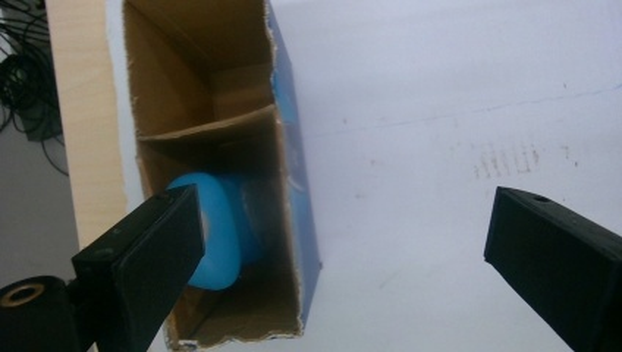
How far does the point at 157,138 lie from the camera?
0.212 meters

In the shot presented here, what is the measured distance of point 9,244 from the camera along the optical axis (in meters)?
1.139

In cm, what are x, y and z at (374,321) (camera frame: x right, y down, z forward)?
(7.3, 16.7, 36.5)

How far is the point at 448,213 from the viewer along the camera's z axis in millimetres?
363

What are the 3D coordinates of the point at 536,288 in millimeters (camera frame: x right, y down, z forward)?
(57, 28, 79)

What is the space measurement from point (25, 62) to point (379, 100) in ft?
4.262

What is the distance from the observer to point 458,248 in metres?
0.362

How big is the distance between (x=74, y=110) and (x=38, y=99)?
0.933 metres

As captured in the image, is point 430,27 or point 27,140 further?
point 27,140

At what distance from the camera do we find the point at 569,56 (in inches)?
14.20

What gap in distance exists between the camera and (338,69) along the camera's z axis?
0.377m

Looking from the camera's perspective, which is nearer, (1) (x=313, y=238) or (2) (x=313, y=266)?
(2) (x=313, y=266)

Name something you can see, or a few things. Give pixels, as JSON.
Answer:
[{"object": "open cardboard box", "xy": [222, 147]}]

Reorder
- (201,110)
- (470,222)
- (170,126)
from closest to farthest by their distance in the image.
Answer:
(170,126) → (201,110) → (470,222)

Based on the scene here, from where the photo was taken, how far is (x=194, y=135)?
232 millimetres

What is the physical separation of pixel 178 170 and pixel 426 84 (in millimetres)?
285

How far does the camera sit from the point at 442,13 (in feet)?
1.218

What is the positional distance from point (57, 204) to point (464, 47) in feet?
4.415
